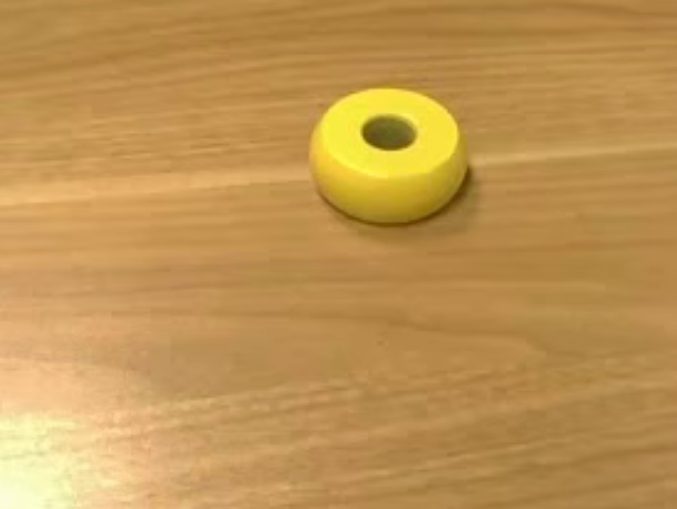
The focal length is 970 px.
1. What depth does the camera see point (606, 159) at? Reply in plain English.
It's about 32 cm away.
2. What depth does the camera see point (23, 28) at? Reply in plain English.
It's about 37 cm away.
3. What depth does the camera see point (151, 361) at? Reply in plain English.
It's about 26 cm away.
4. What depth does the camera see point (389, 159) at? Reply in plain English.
It's about 29 cm away.
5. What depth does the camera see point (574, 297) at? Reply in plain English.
It's about 28 cm away.
